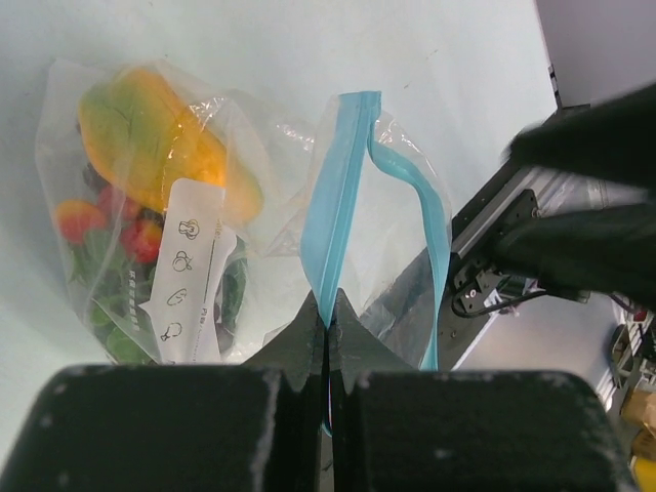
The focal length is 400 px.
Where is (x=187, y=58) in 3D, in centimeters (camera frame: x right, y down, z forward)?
(-10.6, -14.0, 29.2)

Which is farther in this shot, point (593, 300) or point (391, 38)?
point (593, 300)

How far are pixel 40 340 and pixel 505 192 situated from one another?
53.2 cm

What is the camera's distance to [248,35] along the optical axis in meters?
0.32

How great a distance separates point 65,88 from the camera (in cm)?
25.2

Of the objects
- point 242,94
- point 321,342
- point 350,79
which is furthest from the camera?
point 350,79

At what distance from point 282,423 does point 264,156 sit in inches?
12.30

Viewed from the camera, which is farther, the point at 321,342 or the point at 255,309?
the point at 255,309

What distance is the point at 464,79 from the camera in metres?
0.47

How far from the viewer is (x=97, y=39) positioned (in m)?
0.26

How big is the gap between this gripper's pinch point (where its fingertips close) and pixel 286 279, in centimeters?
21.4

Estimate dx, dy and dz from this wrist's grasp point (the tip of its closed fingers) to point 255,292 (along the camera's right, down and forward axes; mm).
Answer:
(-63, 20, 196)

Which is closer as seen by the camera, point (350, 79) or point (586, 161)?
point (586, 161)

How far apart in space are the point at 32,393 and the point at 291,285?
0.20 meters

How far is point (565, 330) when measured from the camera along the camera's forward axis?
685mm

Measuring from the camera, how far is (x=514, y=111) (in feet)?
1.74

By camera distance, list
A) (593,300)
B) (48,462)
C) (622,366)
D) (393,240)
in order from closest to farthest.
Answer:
(48,462) < (393,240) < (593,300) < (622,366)

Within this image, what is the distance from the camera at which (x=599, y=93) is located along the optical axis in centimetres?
62.4

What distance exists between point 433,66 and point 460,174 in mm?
129

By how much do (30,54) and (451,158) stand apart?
0.40 m

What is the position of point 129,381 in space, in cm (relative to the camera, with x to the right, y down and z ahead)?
(-1.7, 1.1, 3.4)

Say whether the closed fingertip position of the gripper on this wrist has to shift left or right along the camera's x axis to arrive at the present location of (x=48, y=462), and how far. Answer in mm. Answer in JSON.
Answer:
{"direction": "left", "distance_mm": 19}

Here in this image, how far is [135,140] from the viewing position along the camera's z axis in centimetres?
21.5

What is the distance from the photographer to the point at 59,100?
0.25 m

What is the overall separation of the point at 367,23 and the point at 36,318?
1.203 ft

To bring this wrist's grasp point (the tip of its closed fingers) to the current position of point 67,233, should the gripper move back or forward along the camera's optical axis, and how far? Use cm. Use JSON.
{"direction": "forward", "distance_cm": 10.5}

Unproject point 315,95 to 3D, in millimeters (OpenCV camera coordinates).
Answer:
(-15, -137, 357)
